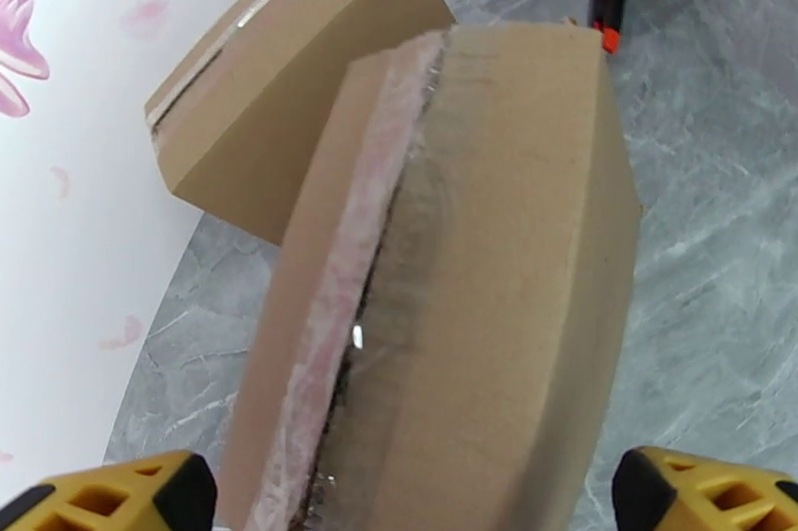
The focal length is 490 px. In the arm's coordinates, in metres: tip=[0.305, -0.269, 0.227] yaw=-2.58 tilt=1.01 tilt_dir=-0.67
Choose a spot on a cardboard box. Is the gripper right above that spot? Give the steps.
Cardboard box: pixel (238, 115)
Spot straight below the gripper: (506, 471)
Error right in the picture ≈ -0.161 m
Error up in the picture ≈ 0.205 m
Picture right, in the arm's axes = (cos(yaw), sin(yaw)) = (cos(-2.58), sin(-2.58)) = (-0.846, -0.533)
Picture up, in the arm's axes = (-sin(yaw), cos(yaw)) = (0.533, -0.846)
Move = error right * picture right + error up * picture up = -0.161 * (-0.846, -0.533) + 0.205 * (0.533, -0.846) = (0.245, -0.088) m
Target = tip + move = (0.305, -0.269) + (0.245, -0.088) = (0.550, -0.357) m
Length of the move = sqrt(0.245^2 + (-0.088)^2) = 0.260 m
Lined up (within 0.02 m)? 0.260 >= 0.02, so no
